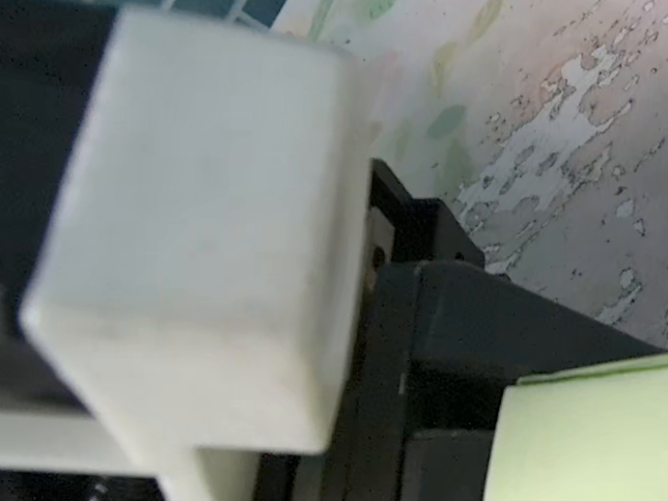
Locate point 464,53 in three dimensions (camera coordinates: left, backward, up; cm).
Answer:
(-6.5, -36.0, 9.2)

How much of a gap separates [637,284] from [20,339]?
19.6 centimetres

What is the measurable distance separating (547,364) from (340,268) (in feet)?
0.218

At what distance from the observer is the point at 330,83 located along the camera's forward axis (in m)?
0.073

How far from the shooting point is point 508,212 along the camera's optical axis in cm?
29.2

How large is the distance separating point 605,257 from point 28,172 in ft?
0.671

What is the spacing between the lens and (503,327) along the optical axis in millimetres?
128

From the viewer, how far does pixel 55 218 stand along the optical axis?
0.069 metres

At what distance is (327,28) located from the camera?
50.5 cm

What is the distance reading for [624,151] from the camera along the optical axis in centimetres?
24.7

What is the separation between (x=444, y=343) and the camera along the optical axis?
12.8 cm

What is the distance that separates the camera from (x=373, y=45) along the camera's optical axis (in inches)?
17.43

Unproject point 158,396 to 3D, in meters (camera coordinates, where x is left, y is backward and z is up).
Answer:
(0.015, -0.075, -0.013)

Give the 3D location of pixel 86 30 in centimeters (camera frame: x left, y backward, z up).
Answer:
(1.9, -7.6, 1.8)

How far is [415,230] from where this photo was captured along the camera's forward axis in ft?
0.537

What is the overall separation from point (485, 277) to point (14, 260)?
0.082m

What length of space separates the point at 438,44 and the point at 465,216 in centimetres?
10.9
